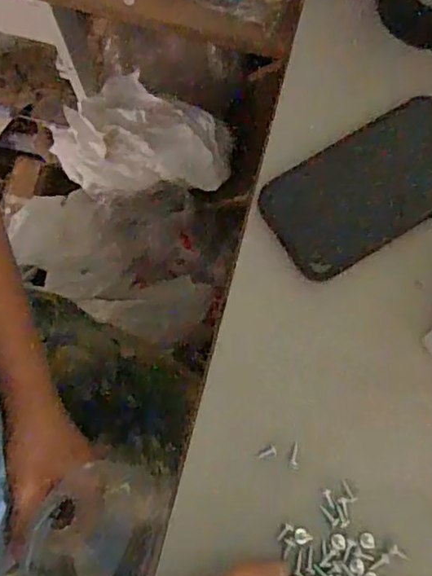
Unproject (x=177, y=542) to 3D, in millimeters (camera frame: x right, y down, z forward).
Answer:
(-24, 155, 367)

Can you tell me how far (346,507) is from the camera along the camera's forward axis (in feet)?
1.214

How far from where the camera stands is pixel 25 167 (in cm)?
102.1

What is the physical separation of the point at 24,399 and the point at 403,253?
29.7 centimetres

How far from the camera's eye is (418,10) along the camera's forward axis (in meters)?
0.439

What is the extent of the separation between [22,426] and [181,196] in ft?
1.426

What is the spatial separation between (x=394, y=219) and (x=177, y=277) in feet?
1.386

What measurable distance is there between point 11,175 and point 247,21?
24.64 inches

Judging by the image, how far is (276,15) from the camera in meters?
0.528

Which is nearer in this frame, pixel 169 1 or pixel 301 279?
pixel 301 279

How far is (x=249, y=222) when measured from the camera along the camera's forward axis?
40.1 centimetres

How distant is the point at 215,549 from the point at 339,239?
0.217 m

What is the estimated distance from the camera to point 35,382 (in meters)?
0.436

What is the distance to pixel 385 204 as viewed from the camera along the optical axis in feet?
1.346

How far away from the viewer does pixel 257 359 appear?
0.392 m

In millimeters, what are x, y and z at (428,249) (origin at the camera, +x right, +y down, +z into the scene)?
(152, -29, 407)

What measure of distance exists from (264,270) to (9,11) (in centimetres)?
44.4

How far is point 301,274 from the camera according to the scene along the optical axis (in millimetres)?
405

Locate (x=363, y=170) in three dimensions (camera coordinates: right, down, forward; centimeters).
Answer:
(10.8, -8.8, 41.3)
